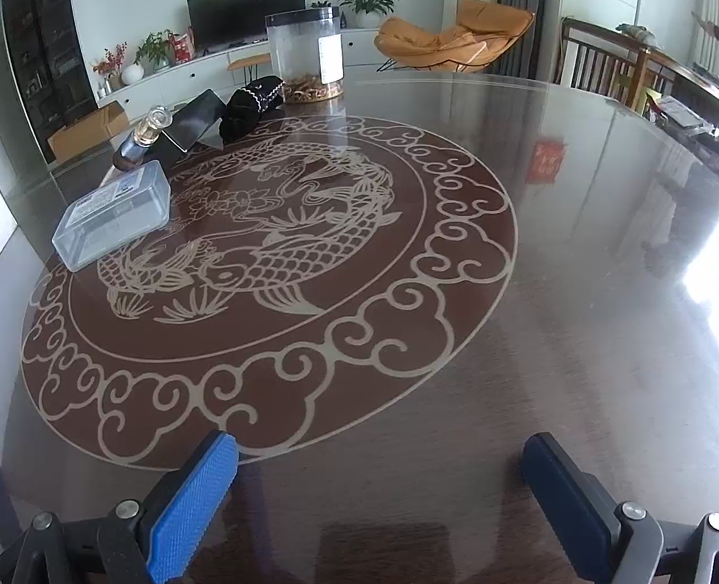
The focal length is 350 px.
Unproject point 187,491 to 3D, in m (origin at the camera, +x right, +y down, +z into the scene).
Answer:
(-0.047, 0.051, 0.073)

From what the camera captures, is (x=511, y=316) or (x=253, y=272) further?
(x=253, y=272)

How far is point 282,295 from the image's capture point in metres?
0.159

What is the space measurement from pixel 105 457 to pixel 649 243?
333 mm

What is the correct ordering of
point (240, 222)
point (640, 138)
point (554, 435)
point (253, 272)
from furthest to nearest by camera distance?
1. point (640, 138)
2. point (240, 222)
3. point (253, 272)
4. point (554, 435)

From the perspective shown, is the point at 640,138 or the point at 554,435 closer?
the point at 554,435

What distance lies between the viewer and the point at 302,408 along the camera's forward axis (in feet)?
0.398

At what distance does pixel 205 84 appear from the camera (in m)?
2.198

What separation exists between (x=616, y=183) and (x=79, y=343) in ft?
1.323

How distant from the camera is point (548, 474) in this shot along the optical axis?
3.19 inches

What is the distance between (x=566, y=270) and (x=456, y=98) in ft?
0.966

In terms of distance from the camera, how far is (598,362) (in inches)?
4.89

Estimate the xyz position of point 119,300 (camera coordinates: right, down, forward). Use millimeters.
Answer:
(-138, 0, 168)

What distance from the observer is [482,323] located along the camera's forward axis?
0.142m

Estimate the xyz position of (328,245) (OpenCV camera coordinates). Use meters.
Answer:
(-0.016, -0.024, 0.181)

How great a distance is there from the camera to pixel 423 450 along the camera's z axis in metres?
0.108

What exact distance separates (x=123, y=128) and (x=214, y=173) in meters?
2.896

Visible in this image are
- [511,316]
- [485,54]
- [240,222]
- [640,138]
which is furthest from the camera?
[485,54]

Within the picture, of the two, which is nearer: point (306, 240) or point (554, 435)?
point (554, 435)

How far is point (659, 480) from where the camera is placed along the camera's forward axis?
0.084 meters

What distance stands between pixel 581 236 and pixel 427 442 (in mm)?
160

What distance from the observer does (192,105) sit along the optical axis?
9.71 inches

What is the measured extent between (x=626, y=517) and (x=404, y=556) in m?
0.066
